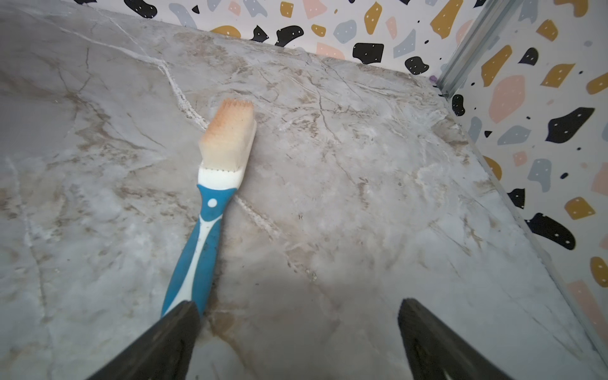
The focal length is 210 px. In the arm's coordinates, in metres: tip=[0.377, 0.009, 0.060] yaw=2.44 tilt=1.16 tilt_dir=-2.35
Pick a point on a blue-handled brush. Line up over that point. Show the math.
Blue-handled brush: pixel (216, 183)
Where the gripper would land: (287, 328)
Gap right in the picture ≈ -0.060 m
Gap up in the picture ≈ 0.084 m
Picture right, in the arm's axes = (cos(yaw), sin(yaw)) = (cos(2.44), sin(2.44)) = (-0.764, 0.645)
Picture up, in the arm's axes = (-sin(yaw), cos(yaw)) = (-0.645, -0.764)
Move = gap right · picture right + gap up · picture up = -0.060 · (-0.764, 0.645) + 0.084 · (-0.645, -0.764) = (-0.008, -0.103) m
New position = tip + move = (0.377, 0.009) + (-0.008, -0.103) = (0.369, -0.094) m
Length of the move = √((-0.008)² + (-0.103)²) = 0.103 m
Lined up to begin with (within 0.02 m)? 0.103 ≥ 0.02, so no
